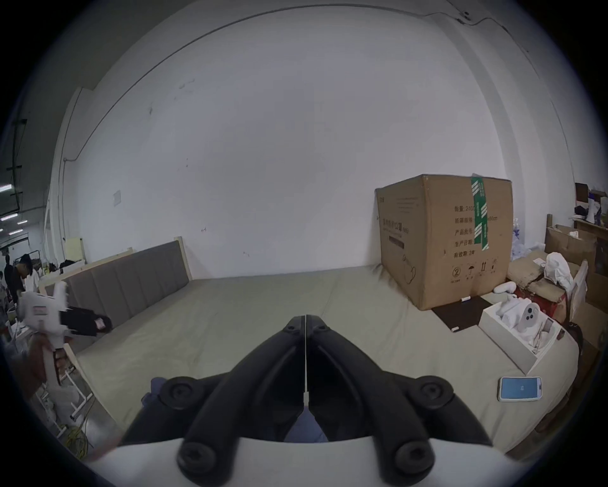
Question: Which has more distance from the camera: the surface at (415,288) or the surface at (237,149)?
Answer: surface at (237,149)

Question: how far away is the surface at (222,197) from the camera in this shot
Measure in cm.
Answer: 119.1

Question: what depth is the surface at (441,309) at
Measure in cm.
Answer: 52.8

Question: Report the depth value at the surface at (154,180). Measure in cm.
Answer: 121.7

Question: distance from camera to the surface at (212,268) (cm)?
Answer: 131.1

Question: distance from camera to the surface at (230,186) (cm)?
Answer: 116.8

